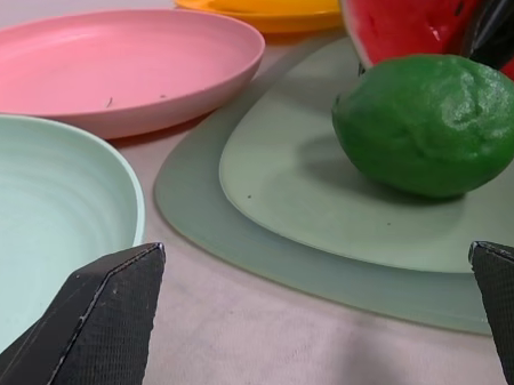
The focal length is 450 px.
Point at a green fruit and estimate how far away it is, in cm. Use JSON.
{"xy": [431, 126], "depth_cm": 15.2}
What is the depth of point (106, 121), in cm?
21.3
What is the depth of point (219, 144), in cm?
22.0
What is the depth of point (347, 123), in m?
0.170
